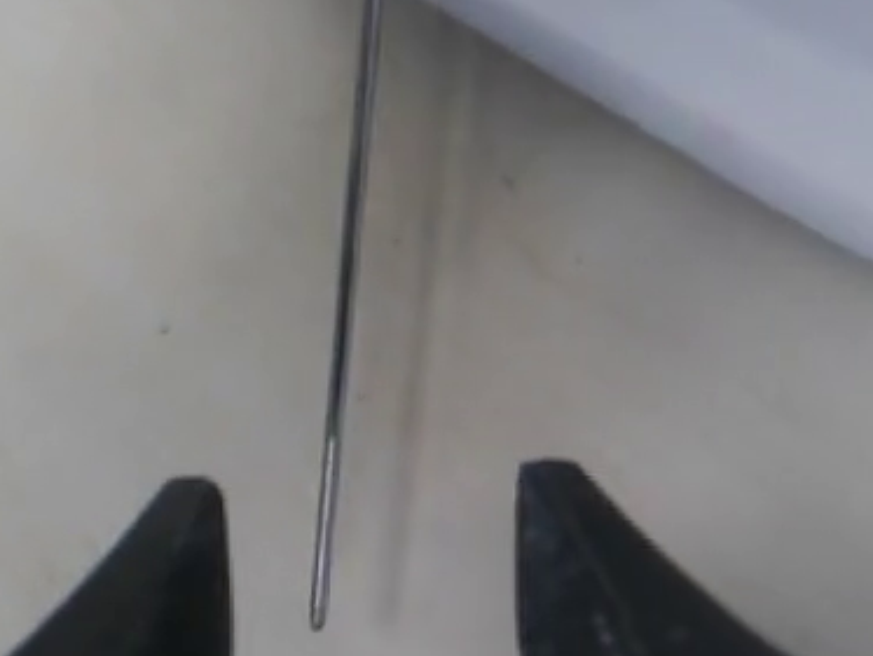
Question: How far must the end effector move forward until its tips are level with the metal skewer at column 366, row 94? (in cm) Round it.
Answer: approximately 6 centimetres

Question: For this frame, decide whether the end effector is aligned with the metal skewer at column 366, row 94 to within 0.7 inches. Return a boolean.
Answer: false

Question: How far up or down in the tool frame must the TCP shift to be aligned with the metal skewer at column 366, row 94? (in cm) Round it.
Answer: 4 centimetres up

